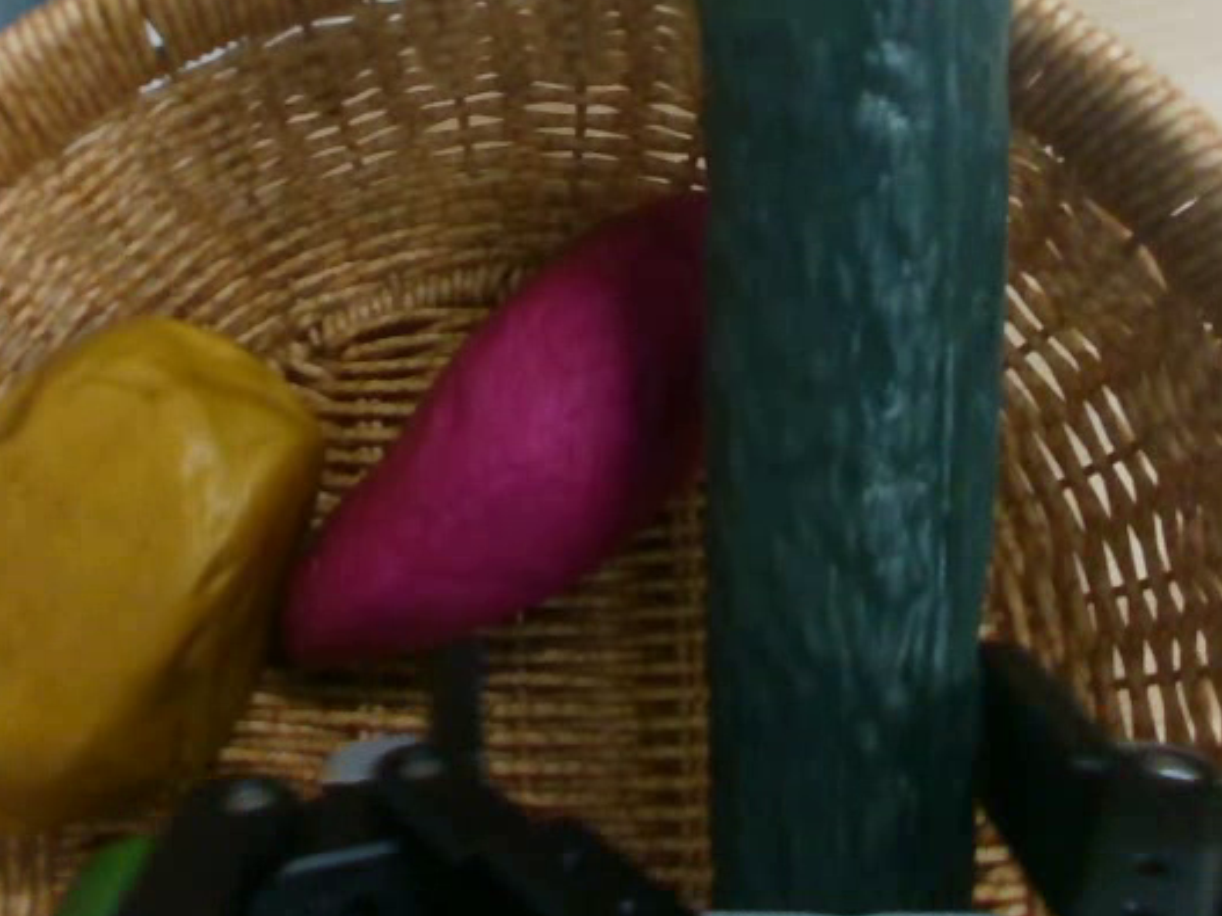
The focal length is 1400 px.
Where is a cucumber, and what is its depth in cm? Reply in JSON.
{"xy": [859, 376], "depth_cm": 16.7}
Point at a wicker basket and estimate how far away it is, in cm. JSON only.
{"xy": [446, 98], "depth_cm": 25.1}
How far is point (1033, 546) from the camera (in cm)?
23.8
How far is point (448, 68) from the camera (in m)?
0.246
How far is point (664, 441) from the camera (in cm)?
22.6
